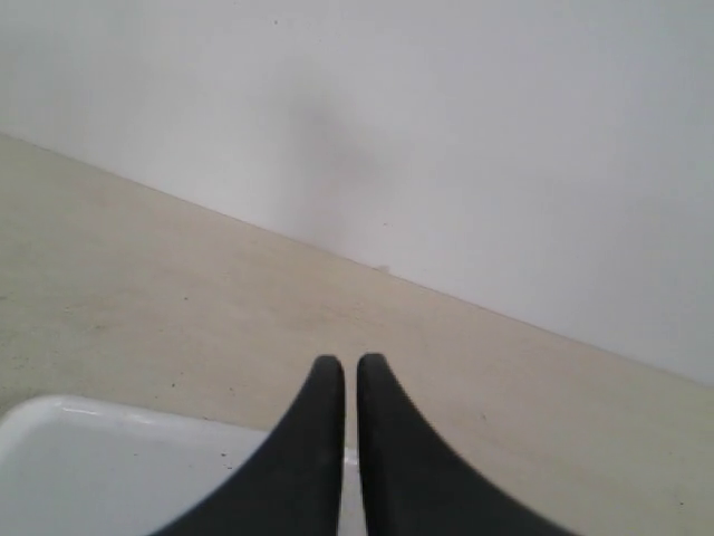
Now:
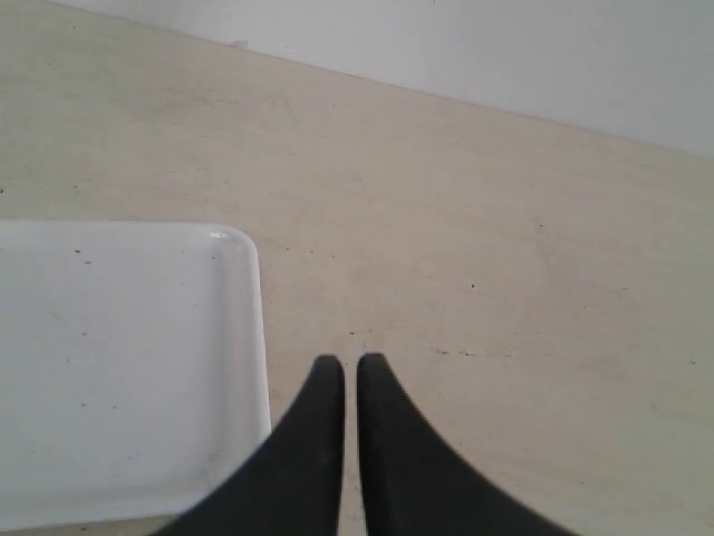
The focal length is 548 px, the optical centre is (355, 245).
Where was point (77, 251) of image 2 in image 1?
[223, 455]
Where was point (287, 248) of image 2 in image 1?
hidden
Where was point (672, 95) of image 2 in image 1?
out of view
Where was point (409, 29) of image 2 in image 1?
[542, 274]
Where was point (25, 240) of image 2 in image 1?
[183, 435]
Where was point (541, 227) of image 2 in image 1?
[684, 507]
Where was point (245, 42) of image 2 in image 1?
[388, 267]
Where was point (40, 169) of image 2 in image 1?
[206, 367]
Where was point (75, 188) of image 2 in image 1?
[231, 389]
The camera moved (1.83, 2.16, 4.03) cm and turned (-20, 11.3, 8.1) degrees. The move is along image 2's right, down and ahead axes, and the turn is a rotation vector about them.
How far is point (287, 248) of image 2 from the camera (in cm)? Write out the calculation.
In image 1: hidden, so can't triangulate
Depth by eye ≈ 39.5 cm
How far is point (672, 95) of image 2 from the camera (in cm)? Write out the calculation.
In image 1: out of view, so can't triangulate
Depth by eye ≈ 61.8 cm
